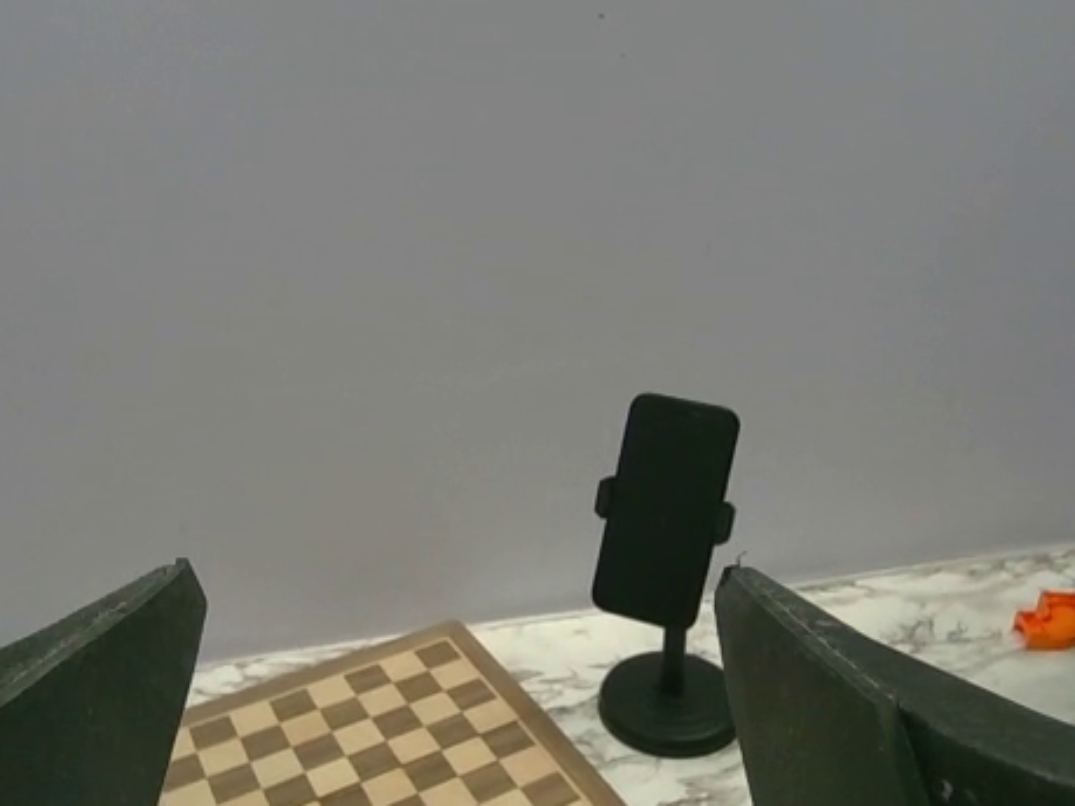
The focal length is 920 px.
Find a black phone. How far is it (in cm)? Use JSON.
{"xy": [663, 509], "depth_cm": 58.3}
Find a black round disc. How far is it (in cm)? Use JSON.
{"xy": [689, 722], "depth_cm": 68.0}
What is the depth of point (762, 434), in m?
0.809
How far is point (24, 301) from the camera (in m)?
0.655
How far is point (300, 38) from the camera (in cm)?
61.7
